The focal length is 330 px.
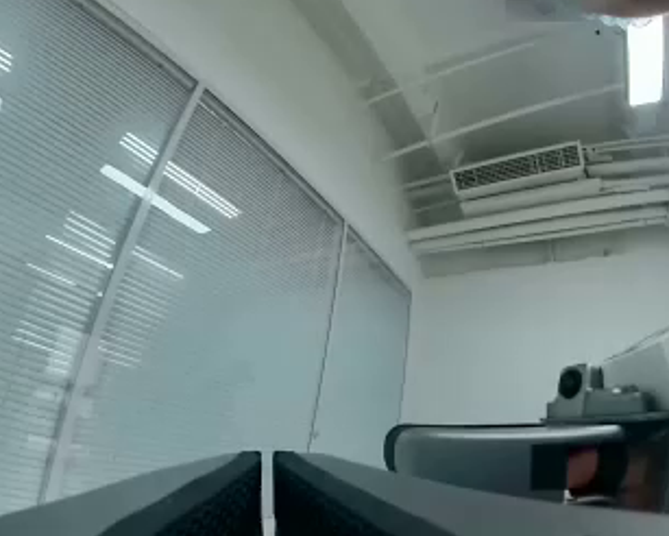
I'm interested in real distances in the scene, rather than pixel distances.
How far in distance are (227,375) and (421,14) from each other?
7.438 feet

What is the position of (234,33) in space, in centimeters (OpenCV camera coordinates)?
(-43.1, -115.7, 138.4)

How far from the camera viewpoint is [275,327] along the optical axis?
1.36 m

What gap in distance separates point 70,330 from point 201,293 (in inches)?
18.13

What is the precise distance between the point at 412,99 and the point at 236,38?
1.37 m

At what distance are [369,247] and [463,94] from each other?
52.73 inches

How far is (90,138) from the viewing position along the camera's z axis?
792mm

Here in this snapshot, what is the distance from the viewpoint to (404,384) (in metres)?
2.49

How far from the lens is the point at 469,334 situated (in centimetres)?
257.0

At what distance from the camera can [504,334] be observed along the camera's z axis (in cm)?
247.9

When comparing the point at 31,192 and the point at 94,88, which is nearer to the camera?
the point at 31,192

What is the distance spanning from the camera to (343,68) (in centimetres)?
233.3

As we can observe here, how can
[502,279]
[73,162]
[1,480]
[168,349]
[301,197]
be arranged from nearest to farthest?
[1,480], [73,162], [168,349], [301,197], [502,279]

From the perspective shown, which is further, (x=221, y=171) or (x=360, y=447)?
(x=360, y=447)

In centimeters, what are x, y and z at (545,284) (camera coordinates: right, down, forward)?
(171.9, 10.7, 256.4)

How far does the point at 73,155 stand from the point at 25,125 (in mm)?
165

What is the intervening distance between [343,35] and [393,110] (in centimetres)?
71.9

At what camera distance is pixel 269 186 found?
4.807 ft

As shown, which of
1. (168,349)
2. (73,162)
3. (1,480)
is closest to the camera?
(1,480)

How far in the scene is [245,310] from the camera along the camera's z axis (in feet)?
4.05

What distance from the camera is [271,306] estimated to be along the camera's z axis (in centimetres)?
136.2

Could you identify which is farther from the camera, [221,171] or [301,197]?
[301,197]

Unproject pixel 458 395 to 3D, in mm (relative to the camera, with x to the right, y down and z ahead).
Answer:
(943, 916, 2337)
